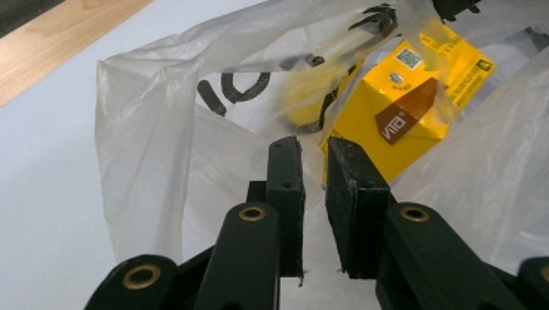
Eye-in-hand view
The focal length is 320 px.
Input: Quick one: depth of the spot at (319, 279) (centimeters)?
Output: 19.4 centimeters
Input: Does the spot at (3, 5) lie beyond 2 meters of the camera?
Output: no
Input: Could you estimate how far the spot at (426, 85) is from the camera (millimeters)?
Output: 133 millimeters
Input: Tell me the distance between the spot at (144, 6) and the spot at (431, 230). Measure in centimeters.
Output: 32.7 centimeters
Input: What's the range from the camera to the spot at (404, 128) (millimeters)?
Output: 132 millimeters
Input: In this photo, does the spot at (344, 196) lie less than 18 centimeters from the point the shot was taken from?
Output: yes
